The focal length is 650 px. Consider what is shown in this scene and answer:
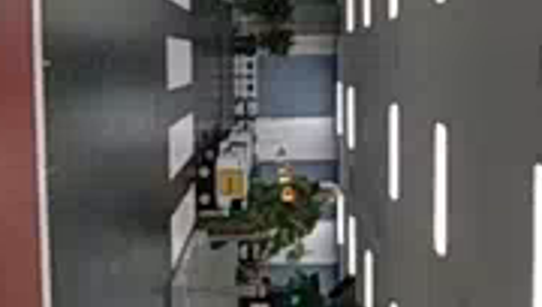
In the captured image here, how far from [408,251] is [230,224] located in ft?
7.557

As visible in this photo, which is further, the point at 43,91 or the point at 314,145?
the point at 314,145

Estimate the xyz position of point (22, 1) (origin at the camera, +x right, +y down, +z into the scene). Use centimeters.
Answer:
(-112.8, -68.8, 282.0)

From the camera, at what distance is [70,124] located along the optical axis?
3.515 m

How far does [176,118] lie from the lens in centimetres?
712.7

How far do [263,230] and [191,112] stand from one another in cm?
192.1

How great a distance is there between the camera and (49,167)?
3203 millimetres

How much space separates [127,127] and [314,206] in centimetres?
532.4

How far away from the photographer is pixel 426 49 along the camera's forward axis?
710.5 cm

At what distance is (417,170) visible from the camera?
25.335 feet

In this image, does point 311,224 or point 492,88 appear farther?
point 311,224

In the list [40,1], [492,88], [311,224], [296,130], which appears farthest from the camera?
[296,130]

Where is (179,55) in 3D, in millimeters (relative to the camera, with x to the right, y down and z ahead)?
(-1076, -1142, 7465)

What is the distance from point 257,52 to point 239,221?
4726mm

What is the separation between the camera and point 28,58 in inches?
114.69

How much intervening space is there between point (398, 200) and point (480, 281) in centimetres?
325.0

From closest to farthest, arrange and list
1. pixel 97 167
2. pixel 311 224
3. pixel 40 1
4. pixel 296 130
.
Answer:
pixel 40 1 < pixel 97 167 < pixel 311 224 < pixel 296 130

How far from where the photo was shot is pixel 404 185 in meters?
8.369

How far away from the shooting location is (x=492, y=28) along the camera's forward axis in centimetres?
499.7

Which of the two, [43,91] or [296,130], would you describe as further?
[296,130]

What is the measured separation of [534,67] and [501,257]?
152.7 cm

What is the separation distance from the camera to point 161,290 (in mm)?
6232

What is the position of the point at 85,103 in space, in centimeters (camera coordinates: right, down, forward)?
(-110.9, -29.7, 380.7)
